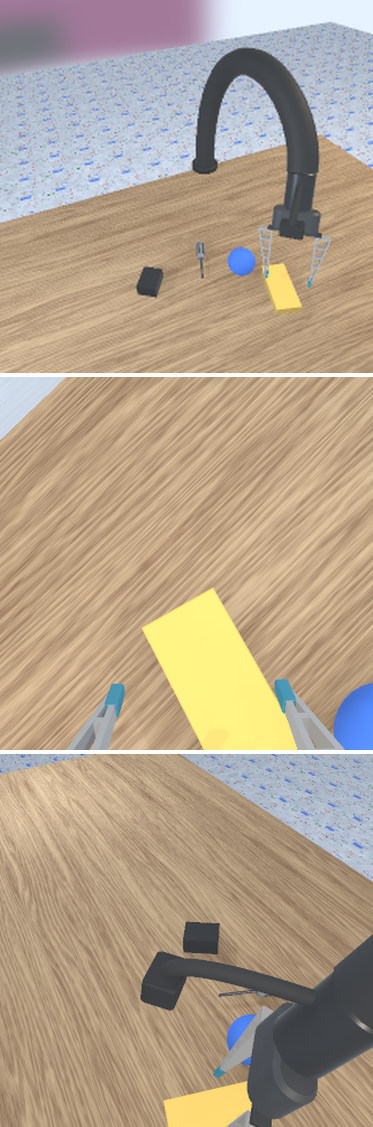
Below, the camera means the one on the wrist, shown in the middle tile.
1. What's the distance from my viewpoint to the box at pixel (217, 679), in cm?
20.4 centimetres
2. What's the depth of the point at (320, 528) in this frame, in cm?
23.2 centimetres
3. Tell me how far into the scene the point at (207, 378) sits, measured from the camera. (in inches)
10.2 inches
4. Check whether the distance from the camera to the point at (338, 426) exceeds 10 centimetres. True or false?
True
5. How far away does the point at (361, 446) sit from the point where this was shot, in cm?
23.8 centimetres
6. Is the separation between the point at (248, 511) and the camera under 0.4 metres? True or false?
True
